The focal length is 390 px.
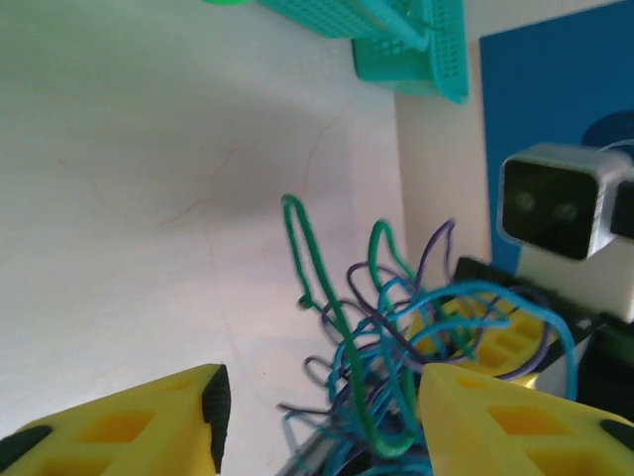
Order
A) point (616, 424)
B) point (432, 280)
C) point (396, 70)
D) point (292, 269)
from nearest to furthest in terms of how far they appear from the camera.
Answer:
point (616, 424) < point (292, 269) < point (396, 70) < point (432, 280)

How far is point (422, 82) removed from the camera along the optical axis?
18.05 inches

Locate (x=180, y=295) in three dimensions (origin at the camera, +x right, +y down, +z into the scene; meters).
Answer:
(-0.086, 0.036, 0.243)

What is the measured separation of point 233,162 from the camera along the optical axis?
0.290 meters

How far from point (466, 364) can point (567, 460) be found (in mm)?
78

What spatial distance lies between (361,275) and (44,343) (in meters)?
0.357

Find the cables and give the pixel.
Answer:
[381,358]

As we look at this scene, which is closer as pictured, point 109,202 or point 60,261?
point 60,261

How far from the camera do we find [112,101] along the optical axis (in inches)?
8.16

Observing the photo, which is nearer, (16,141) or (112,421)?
(112,421)

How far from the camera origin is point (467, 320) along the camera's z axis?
0.479ft

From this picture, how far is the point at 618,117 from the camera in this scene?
559 mm

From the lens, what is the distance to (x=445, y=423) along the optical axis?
0.251ft

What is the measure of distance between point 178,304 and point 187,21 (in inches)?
7.26

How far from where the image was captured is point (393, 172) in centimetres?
61.0

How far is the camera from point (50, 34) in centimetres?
18.1

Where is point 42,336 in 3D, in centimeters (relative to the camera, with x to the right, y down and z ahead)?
(-12.4, 4.5, 17.4)

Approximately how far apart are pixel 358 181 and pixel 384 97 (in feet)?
0.578
